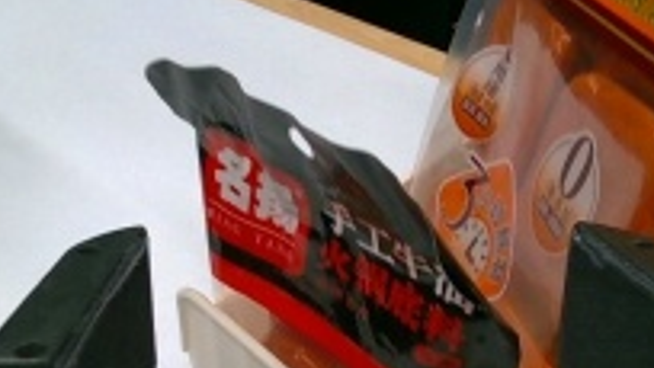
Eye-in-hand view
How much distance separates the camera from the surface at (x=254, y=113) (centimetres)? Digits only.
17.5
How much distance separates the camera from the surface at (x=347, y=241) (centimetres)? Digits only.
16.9
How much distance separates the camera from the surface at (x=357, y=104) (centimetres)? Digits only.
48.9
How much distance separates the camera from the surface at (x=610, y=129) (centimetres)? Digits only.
18.9
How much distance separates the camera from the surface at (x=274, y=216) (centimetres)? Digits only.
18.2
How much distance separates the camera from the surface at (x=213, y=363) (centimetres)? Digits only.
21.8
